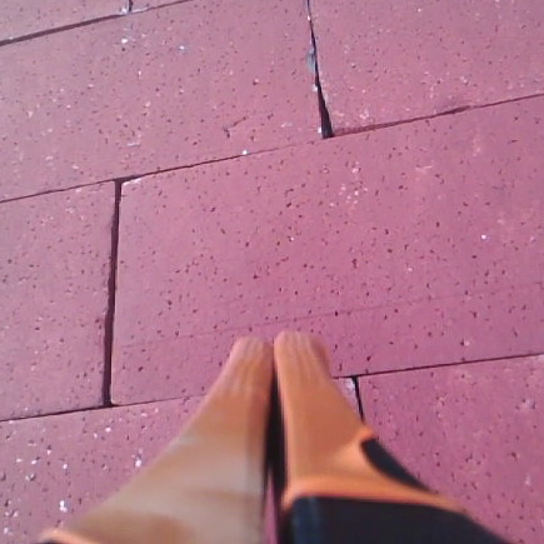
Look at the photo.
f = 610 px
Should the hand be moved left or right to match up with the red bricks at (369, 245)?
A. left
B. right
B

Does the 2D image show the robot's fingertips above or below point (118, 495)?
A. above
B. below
A

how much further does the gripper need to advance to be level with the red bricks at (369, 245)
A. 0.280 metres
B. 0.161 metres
B

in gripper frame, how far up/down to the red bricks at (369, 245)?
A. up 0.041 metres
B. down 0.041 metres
B

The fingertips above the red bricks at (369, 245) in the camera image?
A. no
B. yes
A

